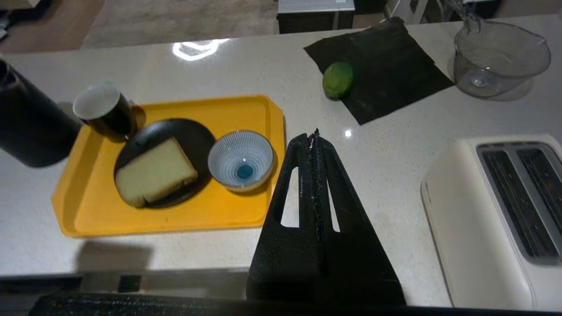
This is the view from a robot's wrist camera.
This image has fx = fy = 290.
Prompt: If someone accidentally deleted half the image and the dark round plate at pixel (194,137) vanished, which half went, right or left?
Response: left

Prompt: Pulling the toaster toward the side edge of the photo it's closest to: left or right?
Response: right

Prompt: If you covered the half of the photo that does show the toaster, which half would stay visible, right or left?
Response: left

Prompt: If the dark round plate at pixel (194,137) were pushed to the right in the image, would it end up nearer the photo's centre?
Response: yes

